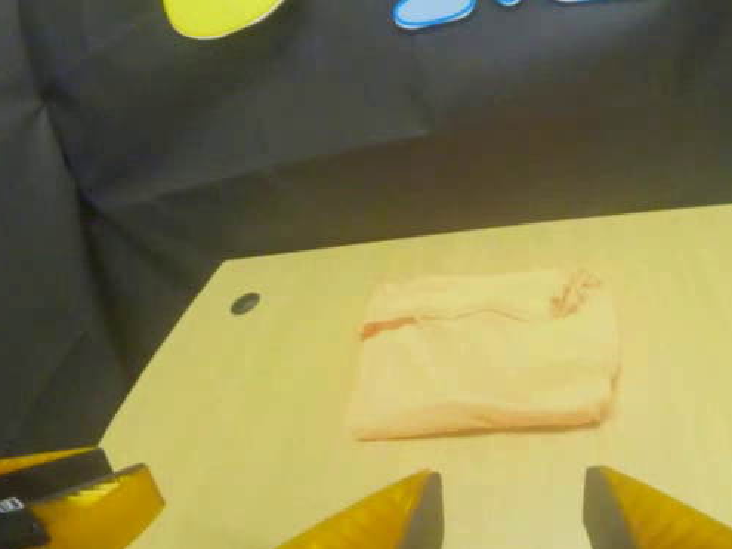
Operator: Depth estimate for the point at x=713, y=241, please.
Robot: 53.2 cm
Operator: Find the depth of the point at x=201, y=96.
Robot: 75.8 cm
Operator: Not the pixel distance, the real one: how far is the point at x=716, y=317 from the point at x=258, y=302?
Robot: 67.8 cm
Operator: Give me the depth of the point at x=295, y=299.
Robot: 75.7 cm
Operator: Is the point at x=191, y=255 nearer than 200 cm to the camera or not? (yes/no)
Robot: yes
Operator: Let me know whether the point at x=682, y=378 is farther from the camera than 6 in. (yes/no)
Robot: yes
